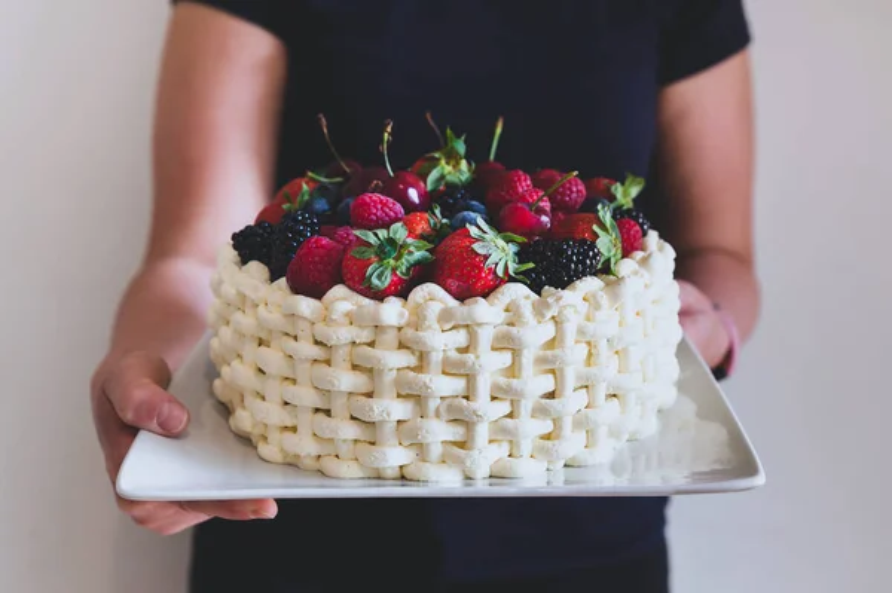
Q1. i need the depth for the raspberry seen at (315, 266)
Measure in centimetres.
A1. The estimated depth of the raspberry seen at (315, 266) from the camera is 64.5 cm.

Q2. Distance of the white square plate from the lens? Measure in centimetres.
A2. The white square plate has a depth from the camera of 65.2 cm.

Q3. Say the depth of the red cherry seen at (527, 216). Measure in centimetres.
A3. The camera is separated from the red cherry seen at (527, 216) by 66.7 cm.

